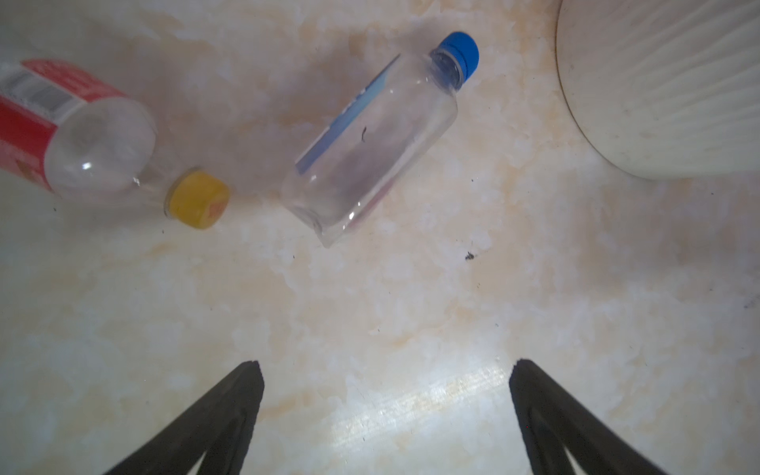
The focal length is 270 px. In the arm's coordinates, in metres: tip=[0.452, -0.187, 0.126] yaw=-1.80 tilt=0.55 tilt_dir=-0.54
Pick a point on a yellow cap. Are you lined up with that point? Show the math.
Yellow cap: at (199, 198)
Where the gripper would land: (356, 307)
Offset right in the picture ≈ -0.089 m
Offset up in the picture ≈ 0.069 m
Picture right, in the arm's axes = (cos(yaw), sin(yaw)) = (cos(-1.80), sin(-1.80)) = (-0.227, -0.974)
Picture up, in the arm's axes = (-sin(yaw), cos(yaw)) = (0.974, -0.227)
Move = offset right * picture right + offset up * picture up = -0.089 * (-0.227, -0.974) + 0.069 * (0.974, -0.227) = (0.087, 0.071) m
Target = tip + move = (0.452, -0.187) + (0.087, 0.071) = (0.539, -0.116) m
Distance to move = sqrt(0.087^2 + 0.071^2) = 0.112 m
Lined up (within 0.02 m)? 0.112 >= 0.02, so no
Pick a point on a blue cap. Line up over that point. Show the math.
Blue cap: at (457, 45)
Where the gripper would land: (356, 307)
Offset right in the picture ≈ 0.063 m
Offset up in the picture ≈ 0.169 m
Picture right, in the arm's axes = (cos(yaw), sin(yaw)) = (cos(-1.80), sin(-1.80)) = (-0.227, -0.974)
Picture up, in the arm's axes = (-sin(yaw), cos(yaw)) = (0.974, -0.227)
Move = offset right * picture right + offset up * picture up = 0.063 * (-0.227, -0.974) + 0.169 * (0.974, -0.227) = (0.150, -0.100) m
Target = tip + move = (0.452, -0.187) + (0.150, -0.100) = (0.602, -0.287) m
Distance to move = sqrt(0.150^2 + (-0.100)^2) = 0.180 m
Already lined up (within 0.02 m)? 0.180 >= 0.02, so no
